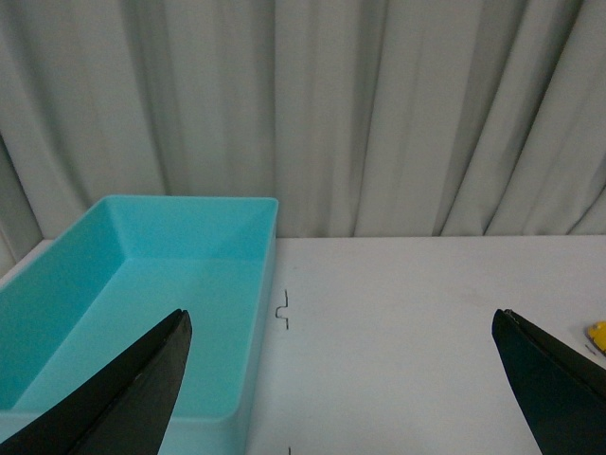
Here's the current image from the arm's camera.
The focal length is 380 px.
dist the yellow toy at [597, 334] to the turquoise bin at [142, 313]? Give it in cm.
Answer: around 53.6 centimetres
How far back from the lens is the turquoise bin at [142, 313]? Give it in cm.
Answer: around 45.6 centimetres
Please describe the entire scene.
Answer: Two dark gripper fingers extend into view from the lower left and lower right, above a white tabletop. An open turquoise bin stands on the left, and part of a small yellow item appears at the far right edge. Pale grey curtains hang behind the table, and a few short dark marks are visible on its surface.
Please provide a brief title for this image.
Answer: Turquoise bin on a white table
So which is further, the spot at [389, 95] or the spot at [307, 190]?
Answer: the spot at [307, 190]
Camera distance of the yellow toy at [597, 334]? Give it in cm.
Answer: around 43.4 centimetres
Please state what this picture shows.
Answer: The picture shows an open, empty-looking turquoise bin on a white surface, with a small yellow object partly visible at the right edge and dark gripper fingers in the foreground.
